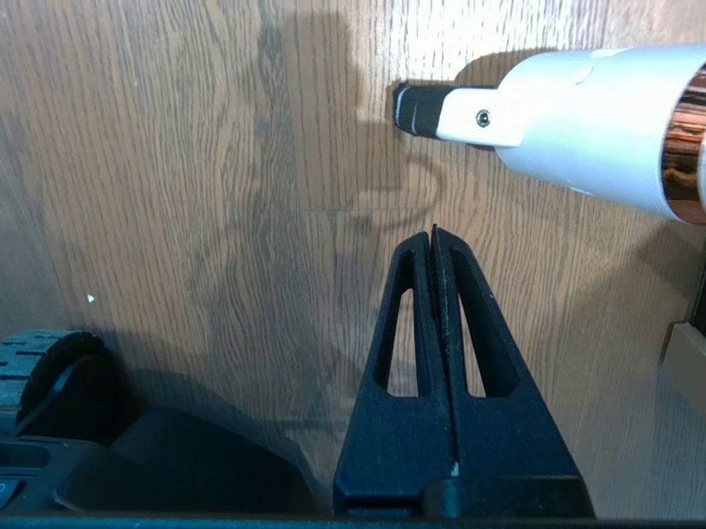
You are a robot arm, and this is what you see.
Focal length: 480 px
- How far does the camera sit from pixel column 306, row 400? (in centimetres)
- approximately 51.4 cm
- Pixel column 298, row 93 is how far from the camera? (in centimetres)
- approximately 39.1 cm
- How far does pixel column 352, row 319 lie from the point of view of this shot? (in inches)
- approximately 18.5 in
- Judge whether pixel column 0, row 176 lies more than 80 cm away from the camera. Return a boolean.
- false
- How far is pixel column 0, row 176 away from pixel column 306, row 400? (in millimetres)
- approximately 353 mm
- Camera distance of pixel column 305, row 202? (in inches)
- approximately 16.8 in
